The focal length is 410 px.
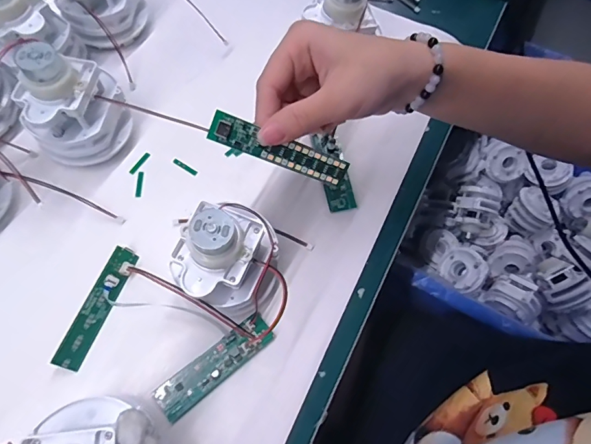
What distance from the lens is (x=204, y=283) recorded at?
0.771 feet

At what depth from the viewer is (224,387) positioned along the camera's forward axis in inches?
10.43

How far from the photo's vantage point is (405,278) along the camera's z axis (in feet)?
1.624

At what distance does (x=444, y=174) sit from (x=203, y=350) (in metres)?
0.569

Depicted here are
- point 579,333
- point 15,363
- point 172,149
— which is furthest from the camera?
point 579,333

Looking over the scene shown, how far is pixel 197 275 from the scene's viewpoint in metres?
0.237

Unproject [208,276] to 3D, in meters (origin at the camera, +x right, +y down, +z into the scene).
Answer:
(-0.050, 0.031, 0.237)

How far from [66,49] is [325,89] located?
23.1 centimetres

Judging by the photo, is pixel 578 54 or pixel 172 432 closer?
pixel 172 432

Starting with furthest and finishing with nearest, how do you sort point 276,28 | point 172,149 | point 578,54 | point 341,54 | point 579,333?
1. point 578,54
2. point 579,333
3. point 276,28
4. point 172,149
5. point 341,54

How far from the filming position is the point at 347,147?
13.59 inches

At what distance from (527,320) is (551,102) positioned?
403 millimetres

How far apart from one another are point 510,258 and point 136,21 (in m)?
0.609

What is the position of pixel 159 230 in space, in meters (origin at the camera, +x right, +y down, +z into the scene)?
(-0.101, 0.006, 0.306)

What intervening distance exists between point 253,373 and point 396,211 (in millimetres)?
166

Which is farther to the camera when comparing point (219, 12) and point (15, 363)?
point (219, 12)

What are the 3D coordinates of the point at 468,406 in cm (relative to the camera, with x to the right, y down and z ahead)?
(15.1, 16.1, 35.8)

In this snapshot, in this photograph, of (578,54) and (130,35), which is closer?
(130,35)

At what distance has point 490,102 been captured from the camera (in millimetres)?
271

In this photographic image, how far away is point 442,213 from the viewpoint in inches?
26.68

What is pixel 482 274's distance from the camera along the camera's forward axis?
2.029 ft

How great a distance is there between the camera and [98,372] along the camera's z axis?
0.872ft

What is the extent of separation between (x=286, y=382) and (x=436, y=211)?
48.2 cm
